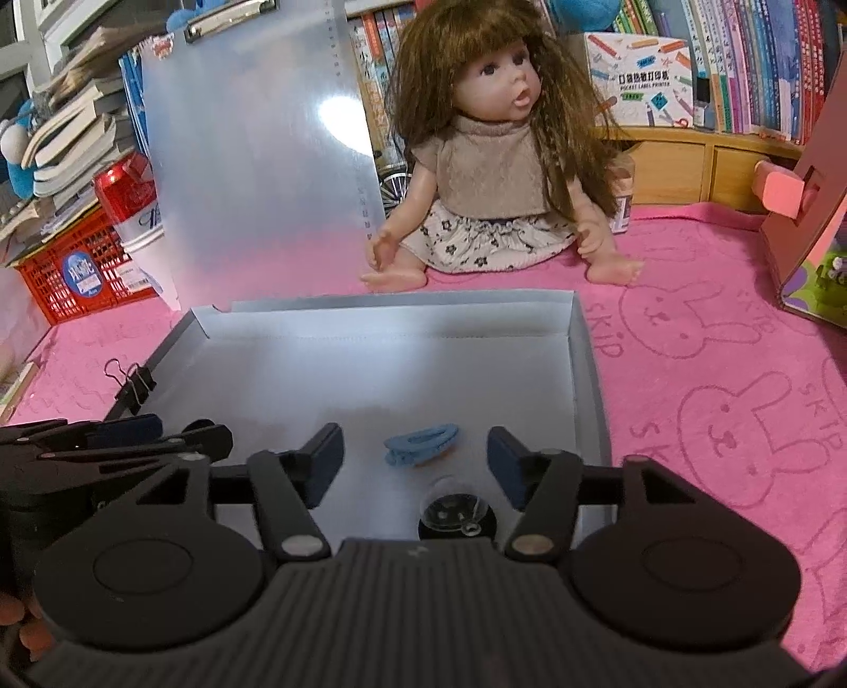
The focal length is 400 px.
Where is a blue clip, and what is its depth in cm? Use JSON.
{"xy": [416, 447], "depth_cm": 18.4}
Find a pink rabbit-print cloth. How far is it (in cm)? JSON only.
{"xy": [724, 388], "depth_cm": 18.1}
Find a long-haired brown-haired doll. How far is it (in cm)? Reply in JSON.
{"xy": [495, 110], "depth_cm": 23.8}
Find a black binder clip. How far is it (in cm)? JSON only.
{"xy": [136, 385], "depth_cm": 23.7}
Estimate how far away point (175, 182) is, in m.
0.316
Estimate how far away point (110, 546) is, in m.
0.043
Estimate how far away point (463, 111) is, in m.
0.251
